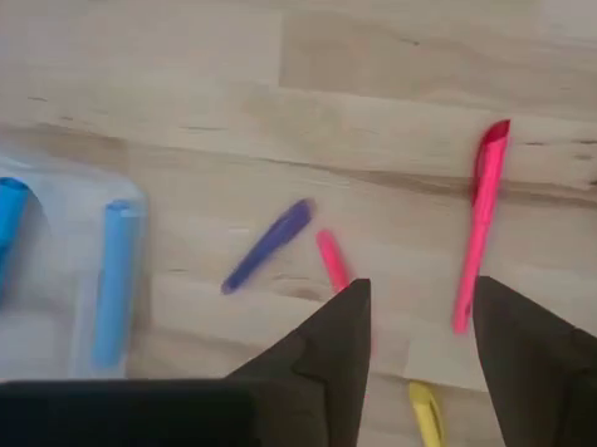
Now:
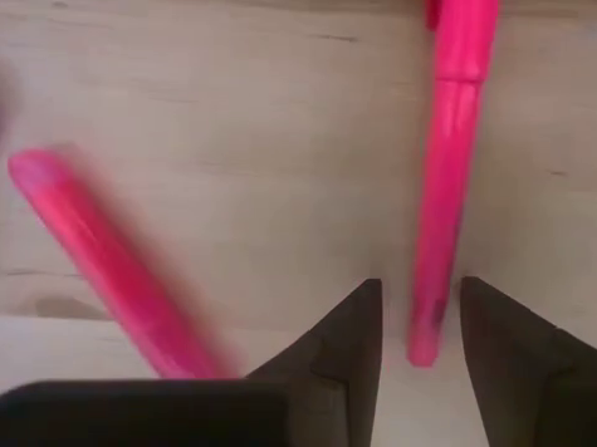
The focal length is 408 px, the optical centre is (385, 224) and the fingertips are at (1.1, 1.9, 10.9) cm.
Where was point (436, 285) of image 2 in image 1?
[467, 298]
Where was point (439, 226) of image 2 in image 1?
[471, 271]
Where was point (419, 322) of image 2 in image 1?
[458, 312]
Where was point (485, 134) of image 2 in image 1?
[490, 241]
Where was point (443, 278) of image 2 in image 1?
[470, 295]
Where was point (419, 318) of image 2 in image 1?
[458, 311]
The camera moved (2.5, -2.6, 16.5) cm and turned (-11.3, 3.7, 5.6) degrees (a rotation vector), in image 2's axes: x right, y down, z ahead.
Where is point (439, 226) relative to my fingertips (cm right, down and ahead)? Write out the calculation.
Same point in image 1: (471, 271)
Lens distortion: small
Corrected for the turn = (471, 271) rotated by (11.3, -3.7, -5.6) degrees = (444, 183)
Shift in y = 183 - 226 = -43 px
Pixels from centre = 183 - 224 = -41 px
Depth = (focal length · move down - pixels from centre · move ahead) / shift = (408 · (-2.6) - (-41) · 16.5) / (-43) = (-1060.8 - (-676.5)) / (-43) = -384.3 / (-43) = 8.9 cm
Right of the camera = (x - centre x) · depth / focal length = (439 - 385) · 8.9 / 408 = 1.2 cm
Down from the camera = (y - centre y) · depth / focal length = (226 - 224) · 8.9 / 408 = 0.0 cm
From the fingertips = (right, down, depth) - fingertips = (1.2, 0.0, 8.9) - (1.1, 1.9, 10.9) = (0.1, -1.9, -2.0) cm
If I closed now, would that point be between the fingertips? no
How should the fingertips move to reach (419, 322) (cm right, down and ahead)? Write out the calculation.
Same point in image 1: (458, 312)
Lens distortion: small
Corrected for the turn = (458, 312) rotated by (11.3, -3.7, -5.6) degrees = (434, 224)
Shift in y = 224 - 322 = -98 px
Pixels from centre = 224 - 224 = 0 px
Depth = (focal length · move down - pixels from centre · move ahead) / shift = (408 · (-2.6) - 0 · 16.5) / (-98) = (-1060.8 - 0) / (-98) = -1060.8 / (-98) = 10.8 cm
Right of the camera = (x - centre x) · depth / focal length = (419 - 385) · 10.8 / 408 = 0.9 cm
Down from the camera = (y - centre y) · depth / focal length = (322 - 224) · 10.8 / 408 = 2.6 cm
From the fingertips = (right, down, depth) - fingertips = (0.9, 2.6, 10.8) - (1.1, 1.9, 10.9) = (-0.2, 0.7, -0.1) cm
If I closed now, would that point be between the fingertips? yes
